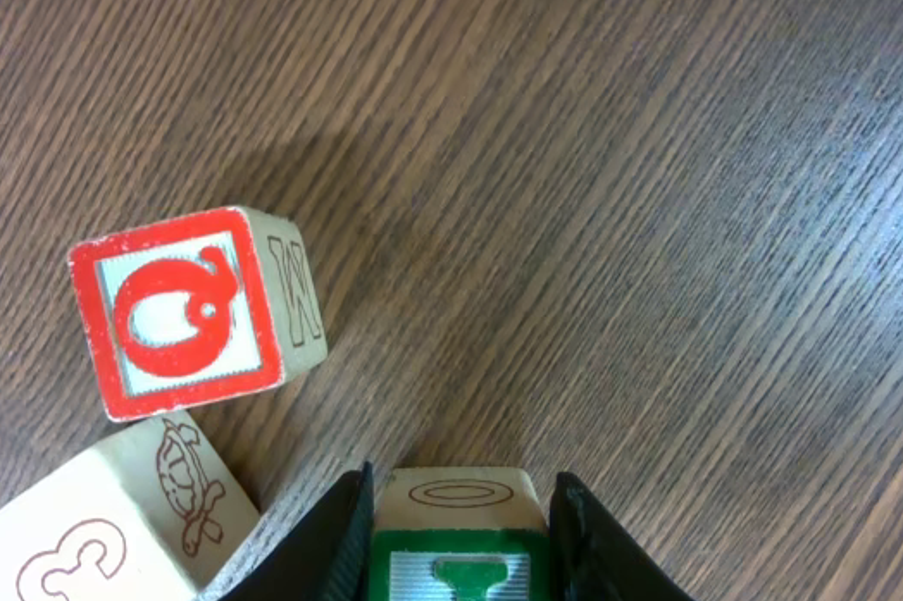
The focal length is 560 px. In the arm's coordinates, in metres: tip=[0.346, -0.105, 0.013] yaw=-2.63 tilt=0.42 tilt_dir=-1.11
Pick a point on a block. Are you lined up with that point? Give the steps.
Block: pixel (193, 285)
Going straight down, the gripper lands at: (460, 500)
Gap right in the picture ≈ -0.043 m
Gap up in the picture ≈ 0.037 m
Picture right, in the arm's axes = (cos(yaw), sin(yaw)) = (cos(-2.63), sin(-2.63)) = (-0.872, -0.490)
Picture up, in the arm's axes = (-sin(yaw), cos(yaw)) = (0.490, -0.872)
Move = gap right × picture right + gap up × picture up = -0.043 × (-0.872, -0.490) + 0.037 × (0.490, -0.872) = (0.056, -0.011) m
New position = tip + move = (0.346, -0.105) + (0.056, -0.011) = (0.402, -0.116) m
Distance to move = √(0.056² + (-0.011)²) = 0.057 m
Lined up (within 0.02 m)? 0.057 ≥ 0.02, so no
